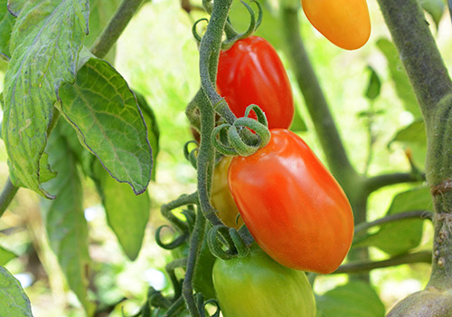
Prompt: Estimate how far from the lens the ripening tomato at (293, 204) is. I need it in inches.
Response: Estimated at 11.7 inches.

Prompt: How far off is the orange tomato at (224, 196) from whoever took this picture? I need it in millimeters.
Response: 343 millimeters or so.

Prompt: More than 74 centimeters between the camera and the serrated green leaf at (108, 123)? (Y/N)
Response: N.

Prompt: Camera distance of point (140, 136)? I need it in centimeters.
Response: 31.5 centimeters from the camera.

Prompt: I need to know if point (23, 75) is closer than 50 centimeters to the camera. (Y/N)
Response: Y.

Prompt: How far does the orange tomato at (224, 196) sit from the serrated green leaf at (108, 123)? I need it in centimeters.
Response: About 6.0 centimeters apart.

